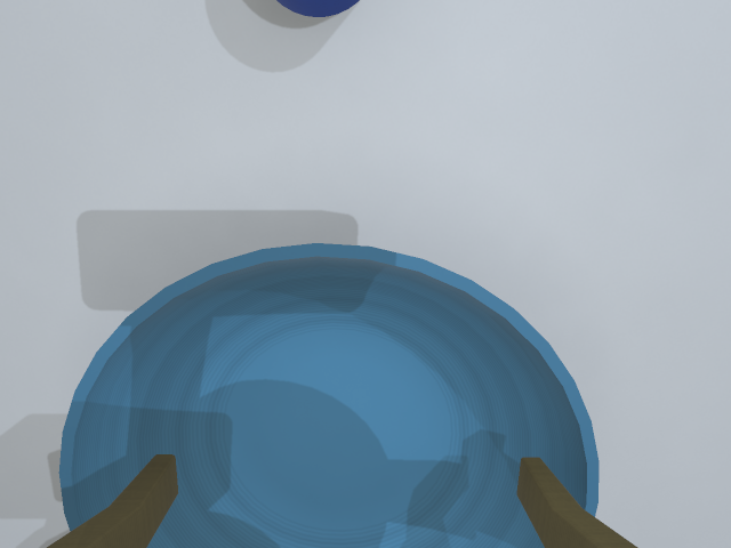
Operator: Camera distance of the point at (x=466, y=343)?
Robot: 11.7 cm.
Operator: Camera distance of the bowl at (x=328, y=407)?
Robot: 13.3 cm.
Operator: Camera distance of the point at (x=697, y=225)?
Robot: 12.4 cm.
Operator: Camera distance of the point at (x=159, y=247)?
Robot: 12.5 cm.
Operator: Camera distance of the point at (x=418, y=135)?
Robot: 11.8 cm.
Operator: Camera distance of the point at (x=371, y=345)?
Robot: 12.8 cm.
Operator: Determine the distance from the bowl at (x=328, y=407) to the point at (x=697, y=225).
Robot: 12.7 cm.
